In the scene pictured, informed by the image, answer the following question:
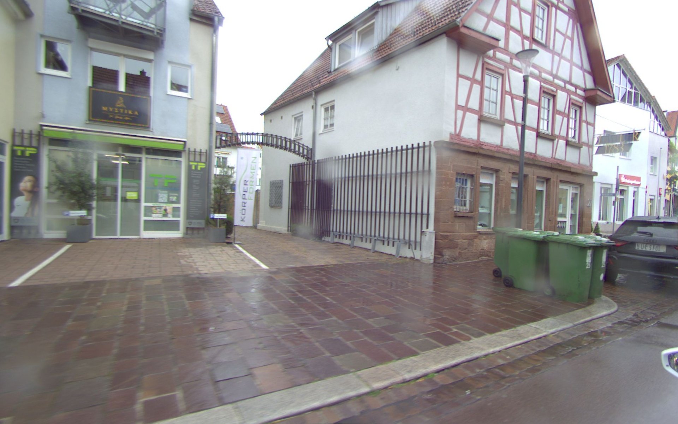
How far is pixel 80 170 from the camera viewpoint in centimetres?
954

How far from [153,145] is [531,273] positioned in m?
11.3

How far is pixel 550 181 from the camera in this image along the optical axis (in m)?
12.1

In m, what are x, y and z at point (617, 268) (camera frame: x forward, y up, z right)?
(7.36, -1.09, 5.85)

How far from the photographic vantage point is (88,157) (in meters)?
10.5

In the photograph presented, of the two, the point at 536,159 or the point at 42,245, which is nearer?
the point at 42,245

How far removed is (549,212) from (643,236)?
5.09 m

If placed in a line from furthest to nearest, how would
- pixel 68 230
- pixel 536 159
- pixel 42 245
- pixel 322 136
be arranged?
pixel 322 136 > pixel 536 159 > pixel 68 230 > pixel 42 245

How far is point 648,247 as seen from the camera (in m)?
7.09

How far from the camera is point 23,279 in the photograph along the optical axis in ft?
18.9

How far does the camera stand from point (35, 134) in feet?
32.2

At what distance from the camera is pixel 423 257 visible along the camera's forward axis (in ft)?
29.9

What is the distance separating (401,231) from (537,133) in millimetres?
5870

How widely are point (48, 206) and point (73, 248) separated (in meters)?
2.85

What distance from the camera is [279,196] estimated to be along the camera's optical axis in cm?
1574

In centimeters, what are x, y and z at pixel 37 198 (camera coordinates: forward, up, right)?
(1001, 44, -876)

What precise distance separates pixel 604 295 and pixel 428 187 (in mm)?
4376

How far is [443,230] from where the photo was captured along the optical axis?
922 cm

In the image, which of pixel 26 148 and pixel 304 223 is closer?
pixel 26 148

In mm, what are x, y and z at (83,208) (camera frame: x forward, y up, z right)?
(10493, 172, -7801)

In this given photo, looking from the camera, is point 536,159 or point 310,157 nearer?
point 536,159

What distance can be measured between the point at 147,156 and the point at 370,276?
813cm

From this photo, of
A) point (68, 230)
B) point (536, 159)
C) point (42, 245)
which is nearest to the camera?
point (42, 245)
